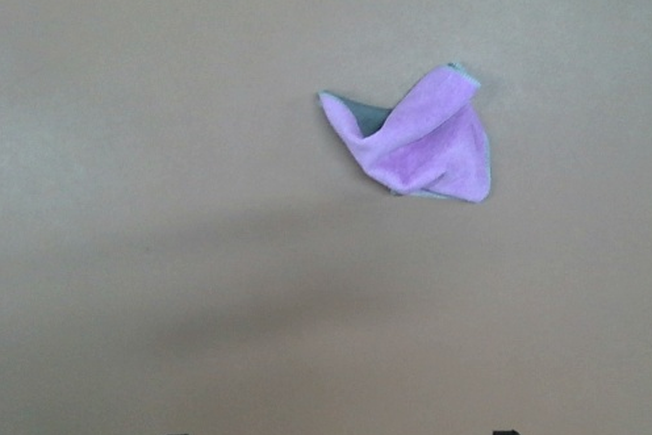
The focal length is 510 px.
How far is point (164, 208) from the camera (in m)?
0.57
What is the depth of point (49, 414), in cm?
63.3
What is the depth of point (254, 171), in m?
0.56
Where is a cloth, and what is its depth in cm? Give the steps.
Position in the image: (421, 147)
Edges: (354, 156), (483, 128)
Size in the image = sqrt((483 - 354)^2 + (156 - 128)^2) = 132 px
Real size ≈ 14.2 cm
Depth = focal length * real size / size in the image = 510 * 14.2 / 132 = 54.9 cm
